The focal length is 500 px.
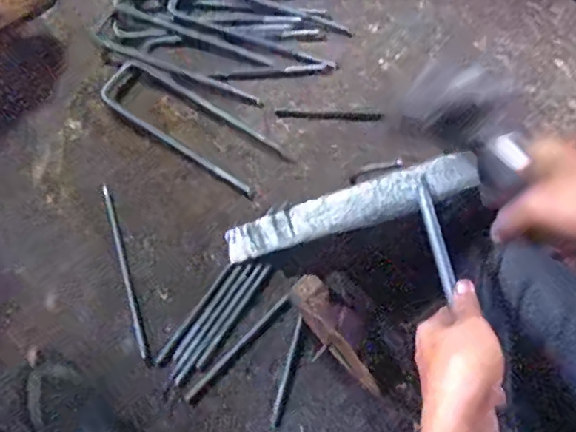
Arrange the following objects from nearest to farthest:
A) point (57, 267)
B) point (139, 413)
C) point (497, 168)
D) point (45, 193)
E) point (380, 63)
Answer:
point (497, 168) → point (139, 413) → point (57, 267) → point (45, 193) → point (380, 63)

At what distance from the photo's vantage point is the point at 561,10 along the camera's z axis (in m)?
1.048

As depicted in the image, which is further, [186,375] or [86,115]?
[86,115]

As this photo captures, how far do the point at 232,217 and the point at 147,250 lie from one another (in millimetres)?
150

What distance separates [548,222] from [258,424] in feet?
1.764

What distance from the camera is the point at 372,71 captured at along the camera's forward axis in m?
0.986

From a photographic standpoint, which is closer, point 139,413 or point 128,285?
point 139,413

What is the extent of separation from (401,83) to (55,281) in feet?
2.316

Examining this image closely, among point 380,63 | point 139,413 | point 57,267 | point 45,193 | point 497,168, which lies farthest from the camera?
point 380,63

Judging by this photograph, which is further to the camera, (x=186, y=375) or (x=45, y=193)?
(x=45, y=193)

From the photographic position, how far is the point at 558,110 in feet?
3.121

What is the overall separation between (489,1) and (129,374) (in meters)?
1.003

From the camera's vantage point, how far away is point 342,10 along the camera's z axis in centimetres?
104.1

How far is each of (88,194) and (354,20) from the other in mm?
632

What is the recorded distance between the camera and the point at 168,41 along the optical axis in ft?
3.211

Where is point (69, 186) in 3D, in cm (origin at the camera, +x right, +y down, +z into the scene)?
(-38.0, -5.2, 87.5)

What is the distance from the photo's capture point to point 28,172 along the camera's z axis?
0.889 metres

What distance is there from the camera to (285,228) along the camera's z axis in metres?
0.494

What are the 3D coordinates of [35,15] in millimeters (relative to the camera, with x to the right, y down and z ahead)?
(-523, -417, 1045)

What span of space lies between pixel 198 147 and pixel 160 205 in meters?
0.123

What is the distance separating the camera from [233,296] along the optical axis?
0.812 meters

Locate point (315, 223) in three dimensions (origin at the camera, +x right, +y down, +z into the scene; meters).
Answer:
(0.027, 0.007, 0.487)

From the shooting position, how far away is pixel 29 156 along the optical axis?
912 millimetres
